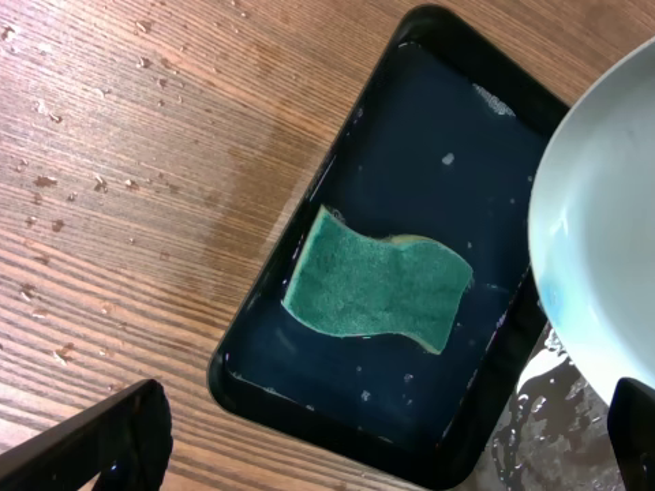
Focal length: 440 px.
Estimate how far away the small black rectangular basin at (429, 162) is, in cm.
31.1
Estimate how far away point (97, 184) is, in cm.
25.3
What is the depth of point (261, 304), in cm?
28.3
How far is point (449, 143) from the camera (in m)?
0.31
